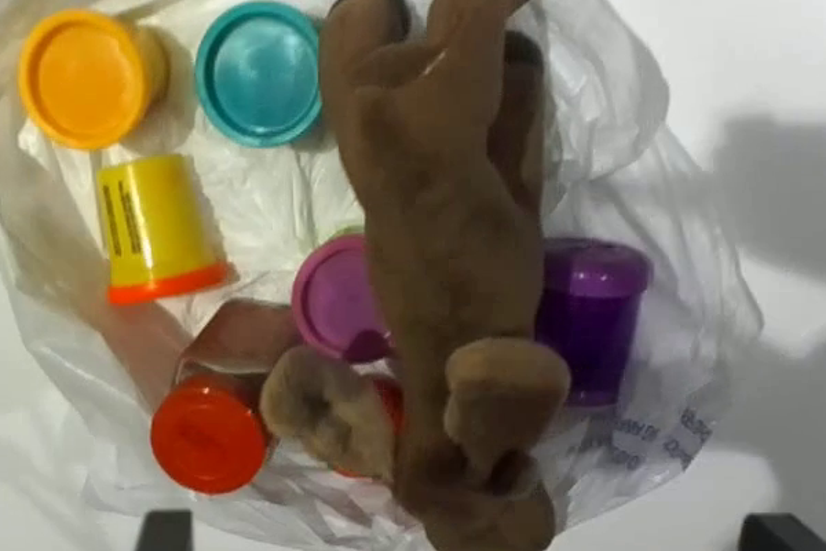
Query: The yellow tub at pixel column 157, row 225 doesn't move. Which way, right or left, does the magenta-lidded tub at pixel column 336, row 298 need to travel in the image to reach it?
Result: Left.
Query: The red-lidded jar doesn't move. Which direction in the frame, up or down, does the purple container at pixel column 592, row 320 have to travel to reach it?
Result: Down.
Query: Getting the magenta-lidded tub at pixel column 336, row 298 to the red-lidded jar means moving it which way on screen, right or left?
Result: Left.
Query: Taking the teal-lidded tub at pixel column 259, row 73 as the reference point, is the orange-lidded tub at pixel column 80, row 80 to the right or to the left in the picture?
Result: Left.
Query: Is the yellow tub at pixel column 157, row 225 over 90 mm across? Return a boolean.
Result: False
Query: In image coordinates, must the purple container at pixel column 592, row 320 move up or down to reach the yellow tub at pixel column 157, row 225?
Result: Up.
Query: in this photo, which way does the teal-lidded tub at pixel column 259, row 73 have to slide to end up at the purple container at pixel column 592, row 320: right or left?
Result: Right.
